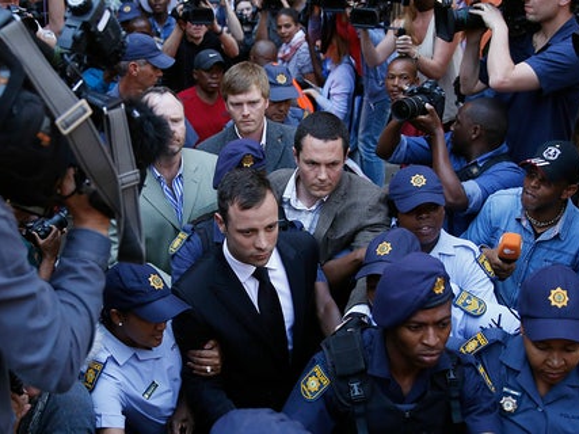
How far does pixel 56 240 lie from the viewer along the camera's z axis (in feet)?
10.0

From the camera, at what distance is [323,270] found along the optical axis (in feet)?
11.9

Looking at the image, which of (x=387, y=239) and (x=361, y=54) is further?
(x=361, y=54)

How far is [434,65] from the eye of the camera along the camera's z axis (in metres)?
5.53

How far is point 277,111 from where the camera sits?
5335 millimetres

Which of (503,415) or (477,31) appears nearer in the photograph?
(503,415)

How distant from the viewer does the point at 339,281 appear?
354 cm

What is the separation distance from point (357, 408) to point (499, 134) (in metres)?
2.15

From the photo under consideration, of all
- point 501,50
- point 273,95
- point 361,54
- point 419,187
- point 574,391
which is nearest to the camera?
point 574,391

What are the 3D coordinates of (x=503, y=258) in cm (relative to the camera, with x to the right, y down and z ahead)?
(94, 18, 339)

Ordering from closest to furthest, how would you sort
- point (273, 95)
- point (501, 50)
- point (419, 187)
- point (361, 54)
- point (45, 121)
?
point (45, 121) < point (419, 187) < point (501, 50) < point (273, 95) < point (361, 54)

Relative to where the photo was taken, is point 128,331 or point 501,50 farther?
point 501,50

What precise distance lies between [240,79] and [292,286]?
1.77 meters

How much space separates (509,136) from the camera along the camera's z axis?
4.41m

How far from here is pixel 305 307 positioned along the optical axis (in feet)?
10.6

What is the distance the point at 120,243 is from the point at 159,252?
1.86 metres

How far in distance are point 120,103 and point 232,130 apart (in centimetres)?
275

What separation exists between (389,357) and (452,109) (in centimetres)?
373

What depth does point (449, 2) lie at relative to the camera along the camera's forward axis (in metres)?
4.56

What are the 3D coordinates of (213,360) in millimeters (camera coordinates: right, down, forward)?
(-286, 541, 2987)

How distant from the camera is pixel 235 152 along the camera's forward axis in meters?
3.99

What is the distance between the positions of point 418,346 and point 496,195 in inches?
58.7

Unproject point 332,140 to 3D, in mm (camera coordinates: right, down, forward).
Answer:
(212, -374, 3814)
